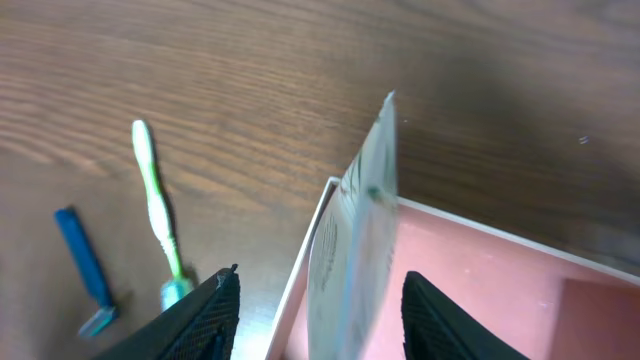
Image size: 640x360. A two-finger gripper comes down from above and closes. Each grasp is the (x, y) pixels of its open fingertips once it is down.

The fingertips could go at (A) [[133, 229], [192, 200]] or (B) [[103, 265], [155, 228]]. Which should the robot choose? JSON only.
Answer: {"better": "A", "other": "finger_hits_object"}

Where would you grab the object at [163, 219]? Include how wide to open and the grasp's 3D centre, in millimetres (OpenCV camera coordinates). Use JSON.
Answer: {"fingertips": [[142, 211], [178, 196]], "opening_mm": 35, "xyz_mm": [-141, 23, 289]}

